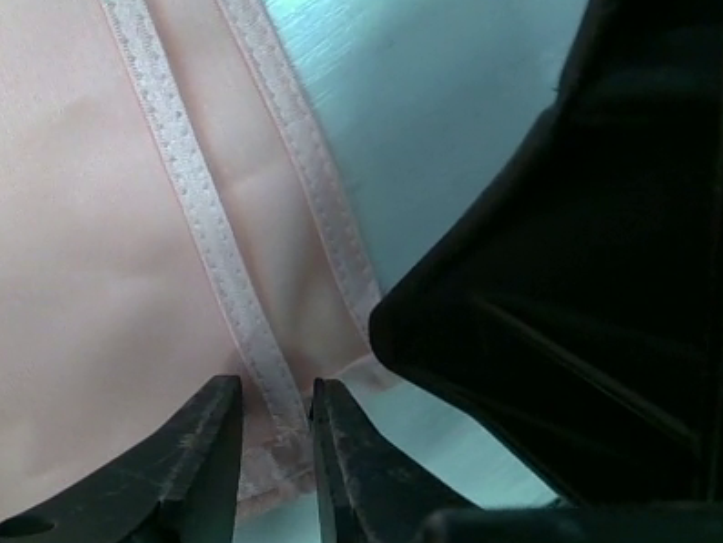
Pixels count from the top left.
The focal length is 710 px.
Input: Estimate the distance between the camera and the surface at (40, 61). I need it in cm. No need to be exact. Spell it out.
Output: Thirteen centimetres
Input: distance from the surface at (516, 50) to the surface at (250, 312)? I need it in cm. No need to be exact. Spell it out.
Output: Eight centimetres
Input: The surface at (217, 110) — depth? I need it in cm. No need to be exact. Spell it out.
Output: Fourteen centimetres
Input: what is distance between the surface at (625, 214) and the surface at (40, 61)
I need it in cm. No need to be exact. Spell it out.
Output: Eleven centimetres
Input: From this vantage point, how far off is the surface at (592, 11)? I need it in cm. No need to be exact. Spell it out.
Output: Seven centimetres
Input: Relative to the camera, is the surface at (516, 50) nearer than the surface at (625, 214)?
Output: No
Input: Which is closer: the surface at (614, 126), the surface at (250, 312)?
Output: The surface at (614, 126)
